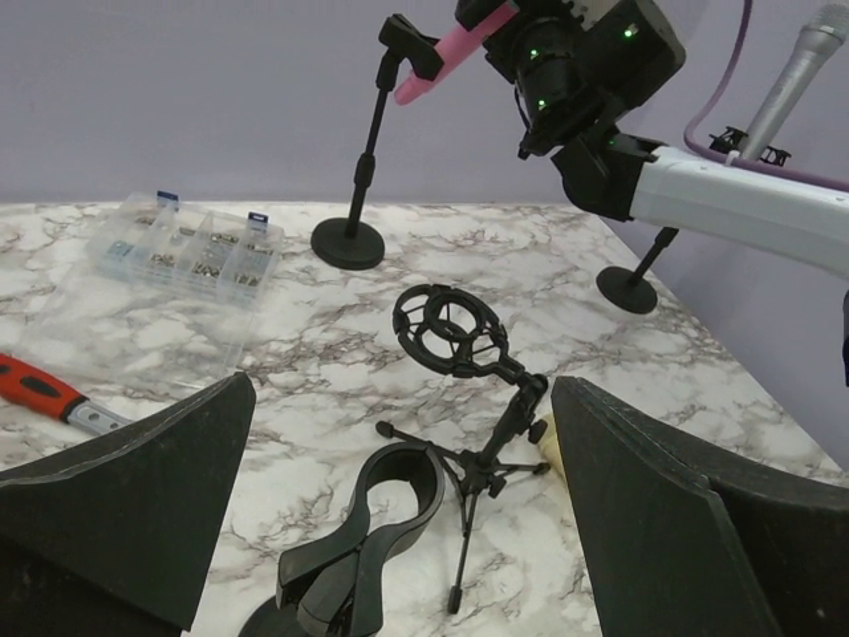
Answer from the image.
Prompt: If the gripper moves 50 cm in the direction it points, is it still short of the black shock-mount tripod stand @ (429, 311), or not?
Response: no

